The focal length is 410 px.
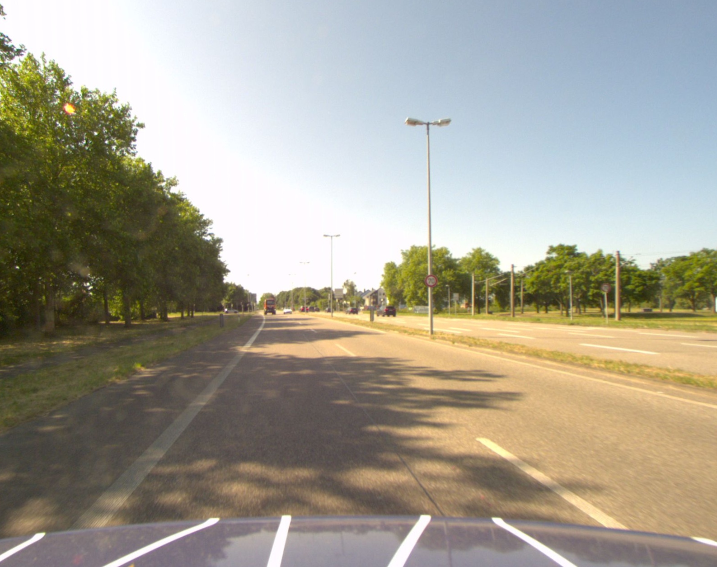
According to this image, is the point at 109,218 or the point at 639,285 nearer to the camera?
the point at 109,218

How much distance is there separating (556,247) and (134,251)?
204 ft

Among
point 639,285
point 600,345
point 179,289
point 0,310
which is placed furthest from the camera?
point 639,285

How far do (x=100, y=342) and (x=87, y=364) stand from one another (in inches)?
410

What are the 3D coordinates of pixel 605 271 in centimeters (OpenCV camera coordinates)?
(3067, -122, 5981)

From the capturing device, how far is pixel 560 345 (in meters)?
18.2

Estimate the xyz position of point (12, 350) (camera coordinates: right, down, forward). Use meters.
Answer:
(-16.68, 3.13, 16.97)

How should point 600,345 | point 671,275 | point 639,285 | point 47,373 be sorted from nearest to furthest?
point 47,373 → point 600,345 → point 639,285 → point 671,275

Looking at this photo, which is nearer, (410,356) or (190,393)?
(190,393)

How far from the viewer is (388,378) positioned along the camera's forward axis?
9.32 meters

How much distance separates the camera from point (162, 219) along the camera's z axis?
26.1 metres

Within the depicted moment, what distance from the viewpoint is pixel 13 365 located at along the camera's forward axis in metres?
12.7

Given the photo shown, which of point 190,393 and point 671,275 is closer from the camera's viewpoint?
point 190,393

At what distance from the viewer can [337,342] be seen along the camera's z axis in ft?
60.3

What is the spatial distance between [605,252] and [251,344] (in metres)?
54.0

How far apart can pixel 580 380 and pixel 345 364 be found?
5.39 meters

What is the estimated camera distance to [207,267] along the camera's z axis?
51179 mm

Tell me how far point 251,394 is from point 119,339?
63.8 ft

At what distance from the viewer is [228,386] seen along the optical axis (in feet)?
27.2

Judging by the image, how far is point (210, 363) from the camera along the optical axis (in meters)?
11.7

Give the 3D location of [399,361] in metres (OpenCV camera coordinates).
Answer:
(1.05, 2.29, 12.38)

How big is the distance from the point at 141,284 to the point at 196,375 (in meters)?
16.6

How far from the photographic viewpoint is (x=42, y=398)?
6.74 meters
